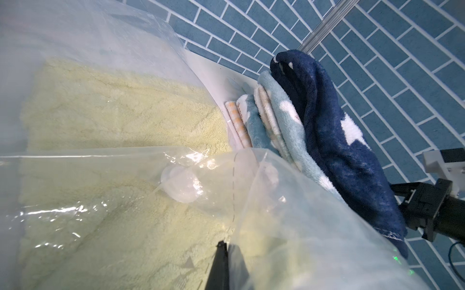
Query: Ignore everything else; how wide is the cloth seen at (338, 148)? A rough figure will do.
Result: 92 mm wide.
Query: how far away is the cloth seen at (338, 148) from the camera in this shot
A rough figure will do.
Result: It's about 255 mm away.
